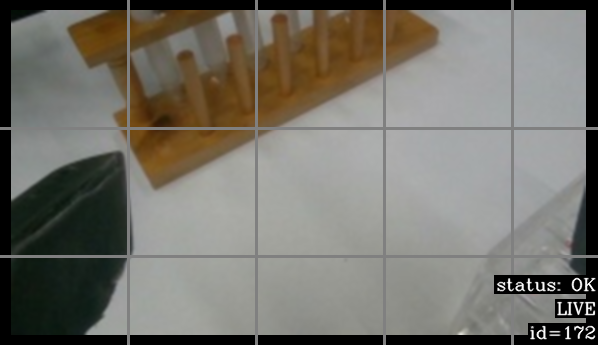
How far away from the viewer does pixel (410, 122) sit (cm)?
30 centimetres or so.
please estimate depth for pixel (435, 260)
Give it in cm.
The depth is 24 centimetres.
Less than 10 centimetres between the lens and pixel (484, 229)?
Nope
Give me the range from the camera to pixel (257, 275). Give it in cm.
Close to 24 centimetres.
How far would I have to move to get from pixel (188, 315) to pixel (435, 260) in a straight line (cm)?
roughly 13 centimetres
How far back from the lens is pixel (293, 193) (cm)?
Looks like 27 centimetres.
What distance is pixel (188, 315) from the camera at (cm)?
Approximately 23 centimetres.
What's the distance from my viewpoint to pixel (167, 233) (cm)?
26 centimetres from the camera.
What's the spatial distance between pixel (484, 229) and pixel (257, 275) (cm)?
Just about 12 centimetres.
